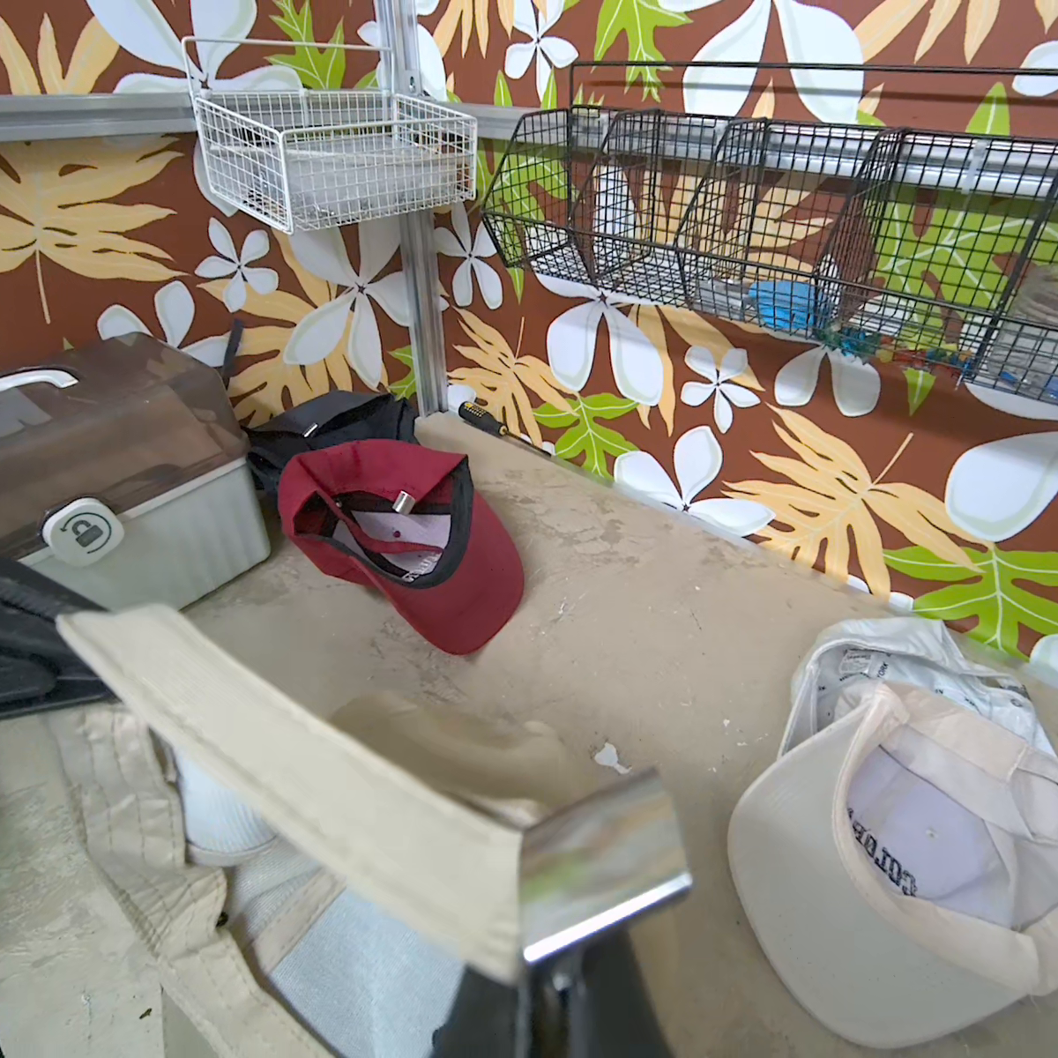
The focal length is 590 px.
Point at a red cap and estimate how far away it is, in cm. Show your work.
Position in the image: (388, 519)
Opposite edges: (302, 453), (520, 597)
Apparent span = √((520 - 302)² + (597 - 453)²) = 261 px
True span ≈ 25.9 cm
Depth = focal length × true span / apparent span = 590 × 25.9 / 261 = 58.5 cm
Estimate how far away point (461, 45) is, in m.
0.711
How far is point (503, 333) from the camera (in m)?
0.876
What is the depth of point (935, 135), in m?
0.456
